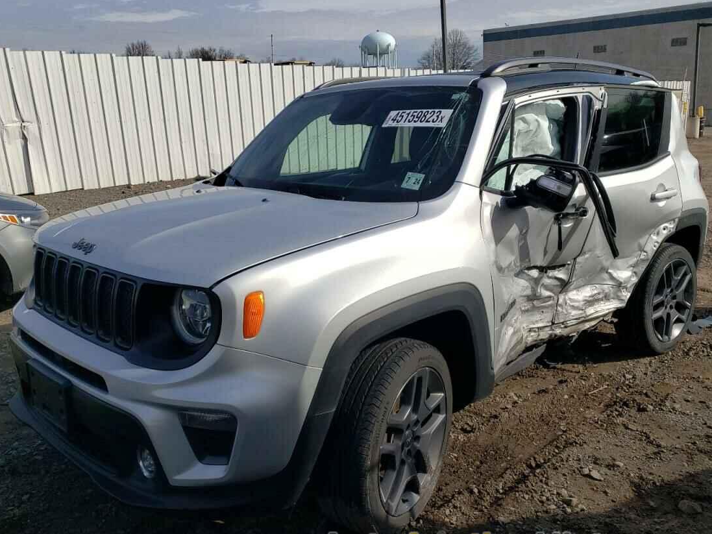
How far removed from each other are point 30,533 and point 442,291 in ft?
6.97

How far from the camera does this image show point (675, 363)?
180 inches

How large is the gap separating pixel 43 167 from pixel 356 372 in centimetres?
998

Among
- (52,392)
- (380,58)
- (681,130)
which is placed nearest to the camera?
(52,392)

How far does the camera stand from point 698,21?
42.7m

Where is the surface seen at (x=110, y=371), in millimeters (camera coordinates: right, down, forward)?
(-876, 373, 2281)

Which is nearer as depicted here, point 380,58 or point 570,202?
point 570,202

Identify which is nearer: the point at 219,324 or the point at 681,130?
the point at 219,324

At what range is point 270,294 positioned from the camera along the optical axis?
218 centimetres

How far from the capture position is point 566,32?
4975 centimetres

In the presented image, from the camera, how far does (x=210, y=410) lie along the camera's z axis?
2.12 metres

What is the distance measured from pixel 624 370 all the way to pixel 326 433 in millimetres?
2893

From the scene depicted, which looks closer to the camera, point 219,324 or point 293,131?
point 219,324

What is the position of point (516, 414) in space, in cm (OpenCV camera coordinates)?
(97, 89, 388)

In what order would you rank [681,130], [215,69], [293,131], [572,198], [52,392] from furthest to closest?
[215,69] → [681,130] → [293,131] → [572,198] → [52,392]

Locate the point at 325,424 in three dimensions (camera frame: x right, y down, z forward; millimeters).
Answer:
(-110, 568, 2313)

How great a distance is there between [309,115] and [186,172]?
9292mm

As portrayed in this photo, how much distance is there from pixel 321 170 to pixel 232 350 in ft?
5.27

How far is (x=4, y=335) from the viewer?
5308 millimetres

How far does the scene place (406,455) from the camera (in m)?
2.75

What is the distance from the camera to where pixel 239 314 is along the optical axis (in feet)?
6.99

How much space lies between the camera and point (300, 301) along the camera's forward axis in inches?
87.7

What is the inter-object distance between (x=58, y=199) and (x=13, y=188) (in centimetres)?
71
